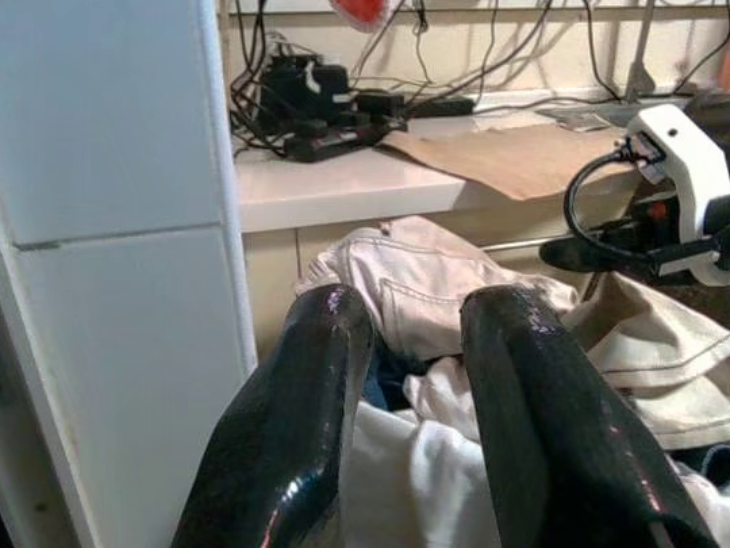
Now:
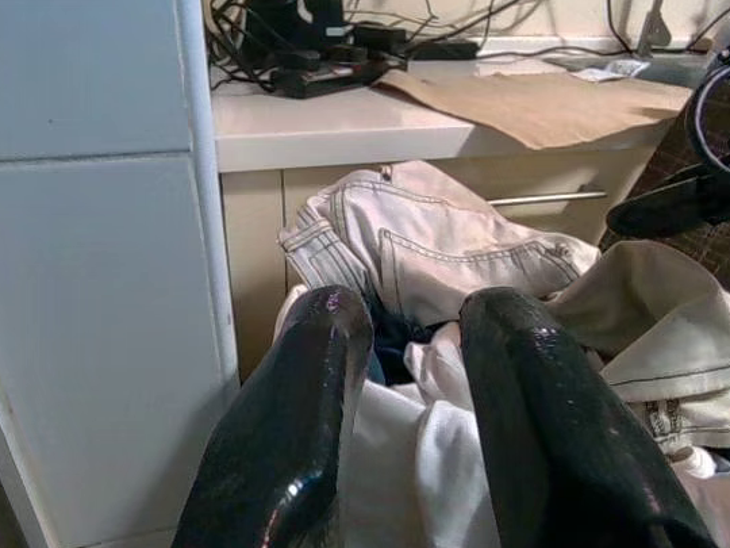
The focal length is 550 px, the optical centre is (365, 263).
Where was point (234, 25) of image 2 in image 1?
[250, 100]
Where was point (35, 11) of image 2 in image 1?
[104, 128]
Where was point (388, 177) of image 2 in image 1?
[387, 233]
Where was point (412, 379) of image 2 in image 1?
[410, 406]
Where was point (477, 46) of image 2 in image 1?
[473, 102]
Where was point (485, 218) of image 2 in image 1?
[475, 264]
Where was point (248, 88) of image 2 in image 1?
[263, 154]
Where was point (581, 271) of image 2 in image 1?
[557, 307]
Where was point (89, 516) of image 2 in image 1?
[137, 537]
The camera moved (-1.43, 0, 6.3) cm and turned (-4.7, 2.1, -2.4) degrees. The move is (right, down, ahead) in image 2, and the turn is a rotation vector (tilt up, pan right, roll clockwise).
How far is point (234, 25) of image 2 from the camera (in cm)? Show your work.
In image 1: (250, 100)
Lens distortion: small
Without the rotation = (250, 100) rotated by (4.7, -2.1, 2.4) degrees = (233, 43)
Parallax in y = 43 - 25 = 18 px
Pixels from centre = 43 - 263 = -220 px
Depth = (focal length * move down - pixels from centre * move ahead) / parallax = (550 * 0 - (-220) * 6.3) / 18 = (0 - (-1386)) / 18 = 1386 / 18 = 77.0 cm
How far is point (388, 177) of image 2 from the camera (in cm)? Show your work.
In image 1: (387, 233)
Lens distortion: small
Without the rotation = (387, 233) rotated by (4.7, -2.1, 2.4) degrees = (369, 188)
Parallax in x = 369 - 388 = -19 px
Pixels from centre = 369 - 365 = 4 px
Depth = (focal length * move right - pixels from centre * move ahead) / parallax = (550 * (-1.43) - 4 * 6.3) / (-19) = (-786.5 - 25.2) / (-19) = -811.7 / (-19) = 42.7 cm
